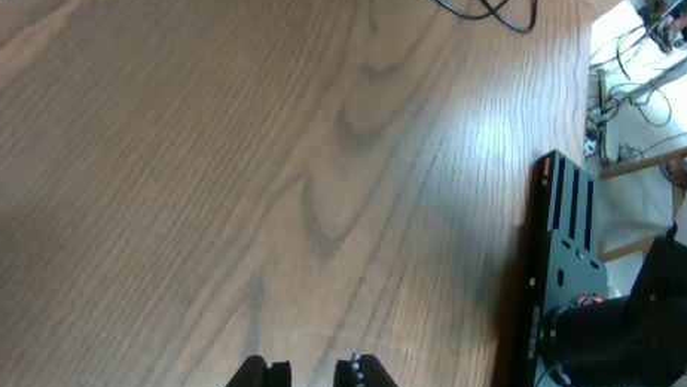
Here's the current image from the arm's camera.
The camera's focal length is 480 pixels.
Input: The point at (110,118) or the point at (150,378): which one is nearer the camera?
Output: the point at (150,378)
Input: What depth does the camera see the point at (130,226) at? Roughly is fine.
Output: around 27 cm
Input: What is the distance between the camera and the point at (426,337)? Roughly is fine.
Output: around 34 cm
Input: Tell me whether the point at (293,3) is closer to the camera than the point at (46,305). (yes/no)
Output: no
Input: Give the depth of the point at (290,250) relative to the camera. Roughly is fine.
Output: around 32 cm
